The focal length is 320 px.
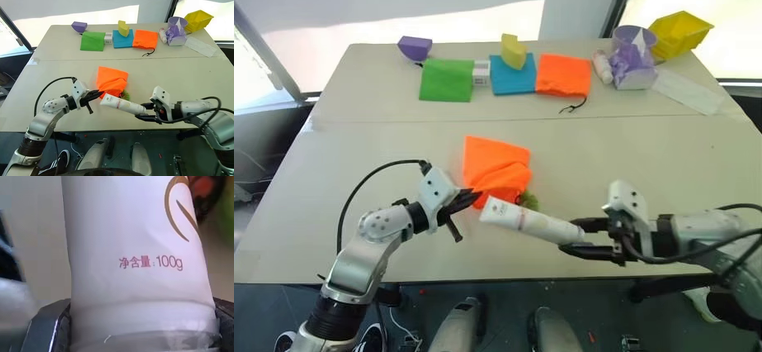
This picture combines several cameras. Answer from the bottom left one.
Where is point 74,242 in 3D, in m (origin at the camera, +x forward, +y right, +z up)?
(0.093, -0.012, 0.006)

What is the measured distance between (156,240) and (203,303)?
0.066 ft

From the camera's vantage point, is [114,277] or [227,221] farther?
[227,221]

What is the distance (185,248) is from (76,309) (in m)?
0.034

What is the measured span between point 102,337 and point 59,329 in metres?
0.010

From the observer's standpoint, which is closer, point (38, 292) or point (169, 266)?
point (169, 266)

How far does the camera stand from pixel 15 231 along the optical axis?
24.2 cm

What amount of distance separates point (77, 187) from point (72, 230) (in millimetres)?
13

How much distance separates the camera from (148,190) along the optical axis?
92 mm

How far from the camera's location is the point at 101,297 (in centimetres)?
8.1

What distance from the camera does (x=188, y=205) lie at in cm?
9.9

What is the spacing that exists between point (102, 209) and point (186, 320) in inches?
1.49

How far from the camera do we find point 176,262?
0.084m

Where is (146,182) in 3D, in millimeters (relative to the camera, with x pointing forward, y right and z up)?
(93, 8, 23)

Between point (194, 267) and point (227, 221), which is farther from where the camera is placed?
point (227, 221)

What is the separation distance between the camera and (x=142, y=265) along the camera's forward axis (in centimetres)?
8.2

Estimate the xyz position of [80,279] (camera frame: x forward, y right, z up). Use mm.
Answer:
(87, -10, -4)

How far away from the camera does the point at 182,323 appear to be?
75 mm

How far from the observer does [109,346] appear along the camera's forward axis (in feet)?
0.241

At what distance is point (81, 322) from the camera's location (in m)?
0.081
